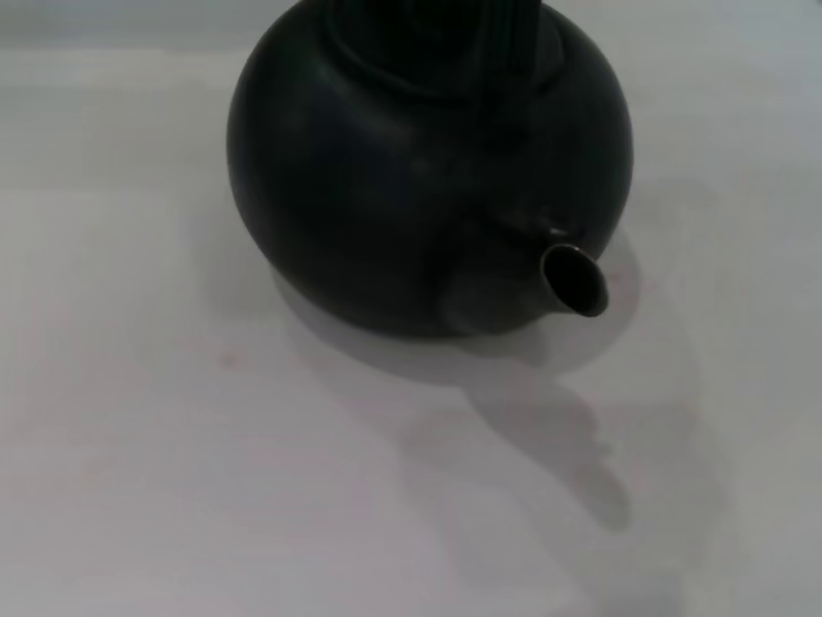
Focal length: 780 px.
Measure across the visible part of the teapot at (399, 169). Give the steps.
Actual size ≈ 12.9 cm
Endpoints: (229, 169), (632, 169)
Apparent size = 632 − 229 = 403 px
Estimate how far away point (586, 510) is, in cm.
23.3
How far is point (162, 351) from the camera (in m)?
0.256
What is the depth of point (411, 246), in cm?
21.4
